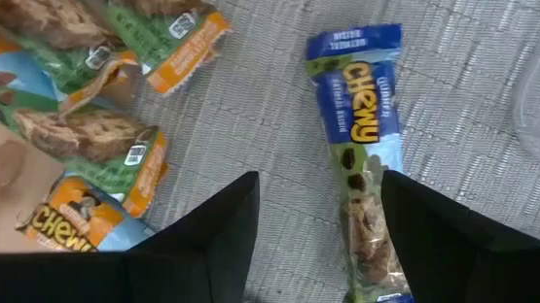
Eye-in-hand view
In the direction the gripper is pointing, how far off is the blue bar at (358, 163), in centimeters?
Approximately 2.7 cm
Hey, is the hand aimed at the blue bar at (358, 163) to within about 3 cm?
Yes
